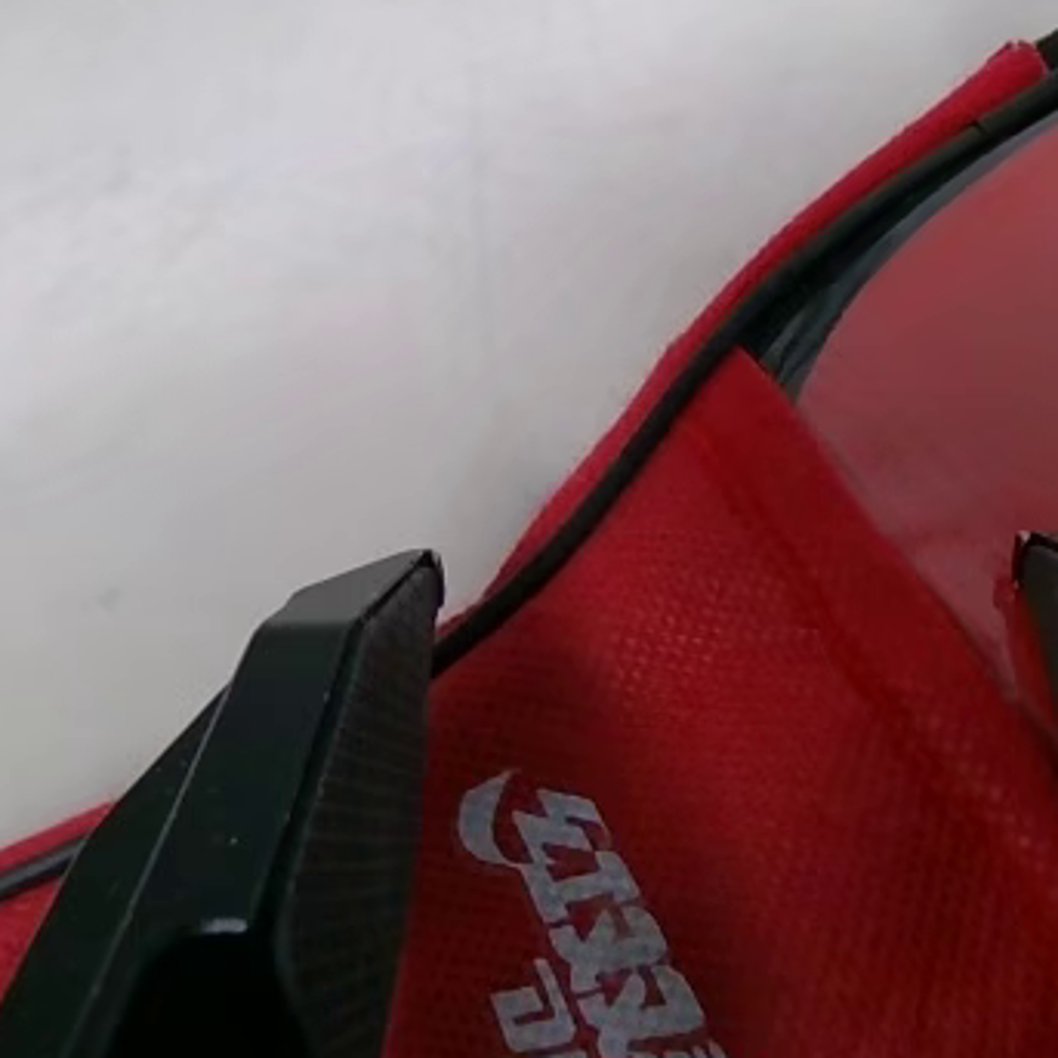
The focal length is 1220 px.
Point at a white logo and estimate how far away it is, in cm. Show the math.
Pixel: (603, 1034)
Endpoints: (501, 1028), (669, 966)
Size in pixels = √((669 - 501)² + (1028 - 966)²) = 179 px
Physical size ≈ 1.4 cm
Distance from the camera = focal length × physical size / size in pixels = 1220 × 1.4 / 179 = 9.5 cm
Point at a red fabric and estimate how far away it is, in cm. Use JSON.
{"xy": [837, 818], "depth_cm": 9.5}
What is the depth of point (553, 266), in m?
0.151
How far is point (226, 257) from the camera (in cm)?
16.0
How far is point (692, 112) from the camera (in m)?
0.160
